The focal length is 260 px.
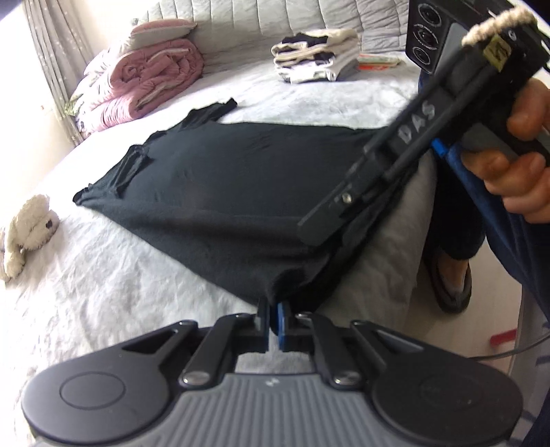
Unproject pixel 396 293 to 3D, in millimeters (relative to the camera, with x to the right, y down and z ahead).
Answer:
(98, 40, 184)

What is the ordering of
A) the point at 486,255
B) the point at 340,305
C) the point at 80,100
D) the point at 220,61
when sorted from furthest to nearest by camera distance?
1. the point at 80,100
2. the point at 220,61
3. the point at 486,255
4. the point at 340,305

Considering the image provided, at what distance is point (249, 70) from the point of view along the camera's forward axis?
0.819 m

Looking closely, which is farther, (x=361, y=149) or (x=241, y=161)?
(x=241, y=161)

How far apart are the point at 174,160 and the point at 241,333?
0.393 m

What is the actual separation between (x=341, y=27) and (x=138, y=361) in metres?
1.042

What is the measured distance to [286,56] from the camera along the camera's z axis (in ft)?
1.641

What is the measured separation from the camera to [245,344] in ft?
0.329

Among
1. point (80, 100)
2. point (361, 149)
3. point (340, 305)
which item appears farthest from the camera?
point (80, 100)

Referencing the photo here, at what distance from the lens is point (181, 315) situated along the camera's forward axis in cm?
20.0

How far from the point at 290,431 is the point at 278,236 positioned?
0.165 metres

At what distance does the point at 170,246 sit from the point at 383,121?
0.336 m

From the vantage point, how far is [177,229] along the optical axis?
0.847 ft

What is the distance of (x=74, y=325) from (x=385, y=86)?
0.656 metres

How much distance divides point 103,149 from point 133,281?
77.5cm

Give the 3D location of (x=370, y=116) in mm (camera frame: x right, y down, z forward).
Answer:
(153, -197, 346)

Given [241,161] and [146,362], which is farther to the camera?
[241,161]

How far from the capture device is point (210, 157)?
1.219ft

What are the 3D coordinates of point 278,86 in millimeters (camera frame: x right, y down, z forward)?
(18, -408, 585)

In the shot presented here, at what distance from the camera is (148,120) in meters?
0.777

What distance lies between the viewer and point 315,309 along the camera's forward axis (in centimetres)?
17.2

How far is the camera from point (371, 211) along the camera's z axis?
213 mm

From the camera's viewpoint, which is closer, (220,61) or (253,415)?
(253,415)
